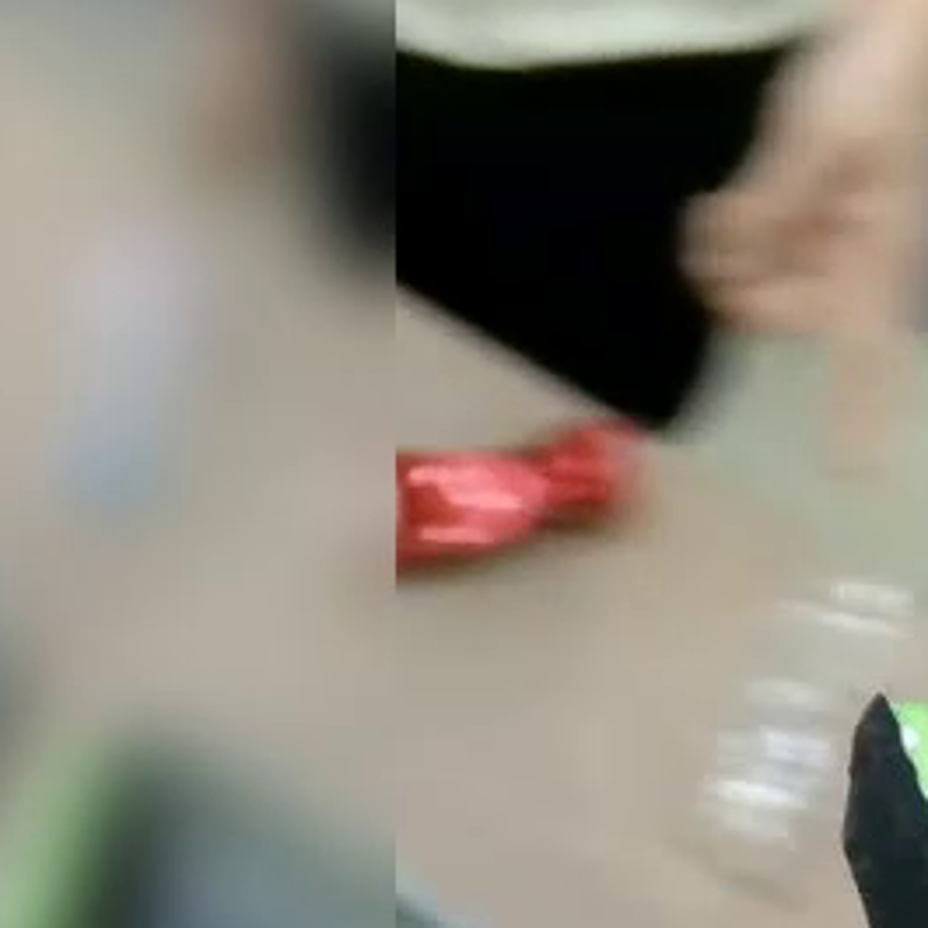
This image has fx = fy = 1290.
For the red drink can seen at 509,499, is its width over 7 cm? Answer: no
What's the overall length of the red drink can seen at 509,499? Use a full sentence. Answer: From one end to the other, the red drink can seen at 509,499 is roughly 10.4 cm.
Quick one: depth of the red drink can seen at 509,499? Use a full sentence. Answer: Seen from the camera, the red drink can seen at 509,499 lies at a depth of 55.0 cm.
